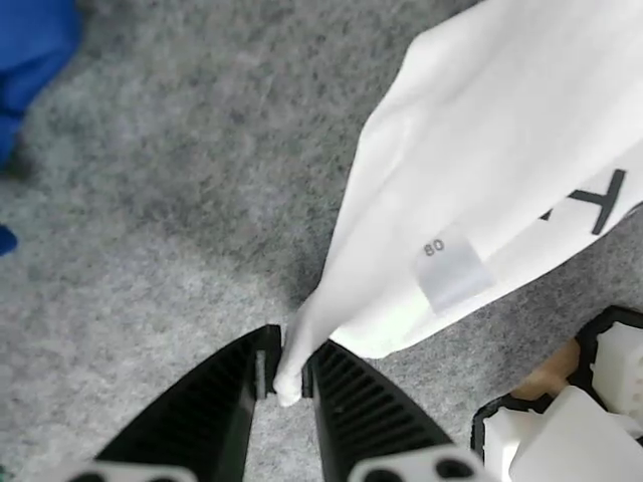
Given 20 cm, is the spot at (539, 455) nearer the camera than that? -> yes
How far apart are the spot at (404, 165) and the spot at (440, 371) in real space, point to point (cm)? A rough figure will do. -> 9 cm
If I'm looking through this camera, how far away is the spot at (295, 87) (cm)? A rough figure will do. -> 12 cm
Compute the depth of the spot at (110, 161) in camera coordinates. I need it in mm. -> 117 mm
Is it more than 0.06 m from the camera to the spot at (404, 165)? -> yes
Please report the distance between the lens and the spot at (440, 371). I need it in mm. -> 171 mm
